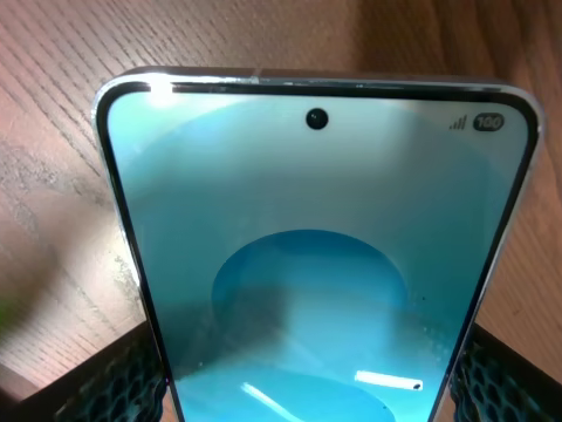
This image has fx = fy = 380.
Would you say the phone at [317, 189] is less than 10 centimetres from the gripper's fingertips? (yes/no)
yes
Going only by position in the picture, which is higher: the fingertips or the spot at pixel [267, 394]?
the fingertips
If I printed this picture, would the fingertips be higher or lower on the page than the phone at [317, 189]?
lower
